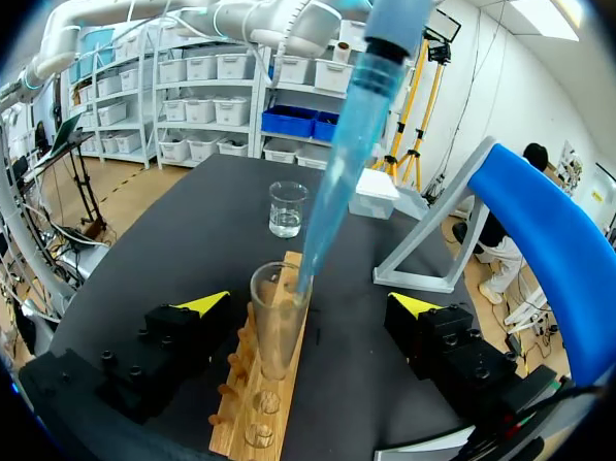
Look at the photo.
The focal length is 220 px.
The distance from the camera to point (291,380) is 14.1 cm.
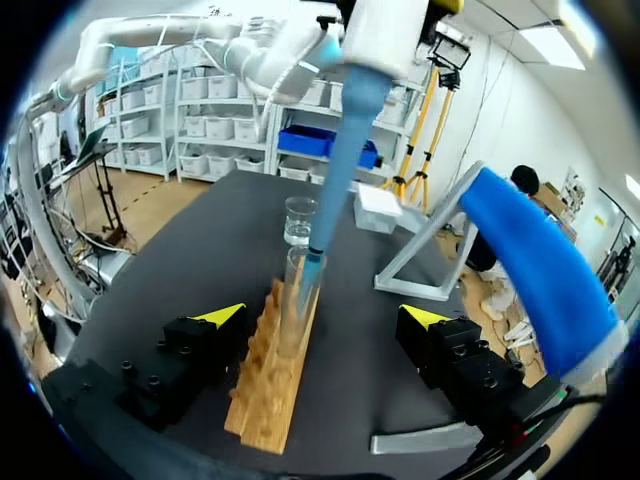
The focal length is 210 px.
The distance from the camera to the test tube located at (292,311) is 12.3 cm.
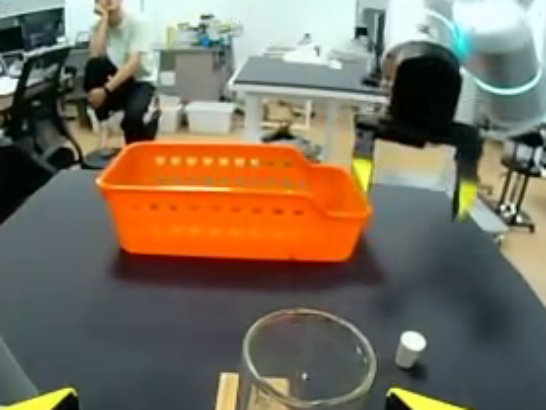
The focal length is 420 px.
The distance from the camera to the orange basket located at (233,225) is 43.3 cm.
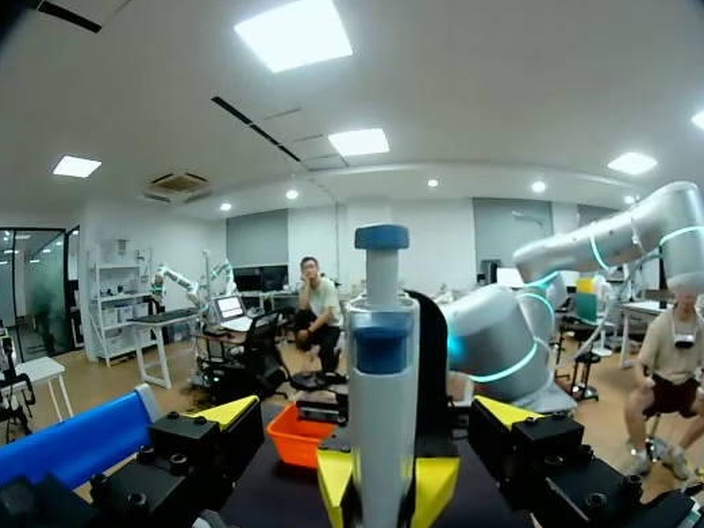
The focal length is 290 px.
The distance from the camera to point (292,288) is 575.4 cm.
